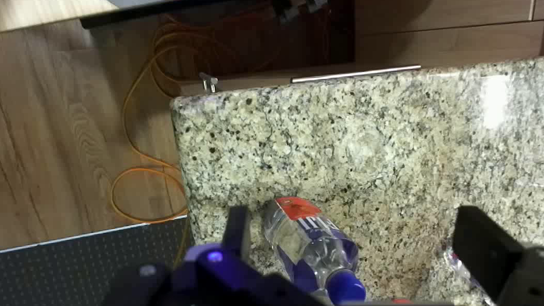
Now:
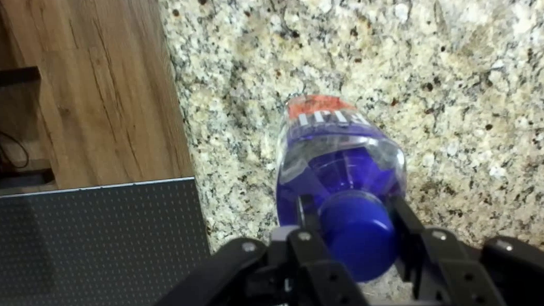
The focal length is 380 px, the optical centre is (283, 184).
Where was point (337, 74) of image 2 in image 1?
[294, 187]
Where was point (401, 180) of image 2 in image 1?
[355, 264]
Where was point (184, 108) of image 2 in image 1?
[195, 215]
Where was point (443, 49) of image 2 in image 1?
[351, 170]
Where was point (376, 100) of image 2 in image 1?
[316, 200]
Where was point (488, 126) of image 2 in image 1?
[377, 209]
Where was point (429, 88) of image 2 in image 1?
[345, 191]
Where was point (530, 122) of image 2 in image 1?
[397, 204]
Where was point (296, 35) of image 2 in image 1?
[270, 167]
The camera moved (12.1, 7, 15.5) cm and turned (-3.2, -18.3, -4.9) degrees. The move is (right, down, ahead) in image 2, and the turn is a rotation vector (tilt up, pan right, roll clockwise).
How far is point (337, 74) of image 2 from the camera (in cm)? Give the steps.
Match in image 1: (294, 187)
Lens distortion: small
Without the rotation = (294, 187) rotated by (3.2, 18.3, 4.9) degrees = (422, 172)
Parallax in y = 172 - 74 = 98 px
Pixels from centre = 172 - 184 = -12 px
Depth = (focal length * move down - pixels from centre * move ahead) / parallax = (380 * 7 - (-12) * 15.5) / 98 = (2660 - (-186)) / 98 = 2846 / 98 = 29.0 cm
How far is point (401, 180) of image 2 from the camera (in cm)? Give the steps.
Match in image 1: (355, 264)
Lens distortion: small
Without the rotation = (355, 264) rotated by (3.2, 18.3, 4.9) degrees = (485, 262)
Parallax in x = 485 - 401 = 84 px
Pixels from centre = 485 - 283 = 202 px
Depth = (focal length * move right - pixels from centre * move ahead) / parallax = (380 * 12.1 - 202 * 15.5) / 84 = (4598 - 3131) / 84 = 1467 / 84 = 17.5 cm
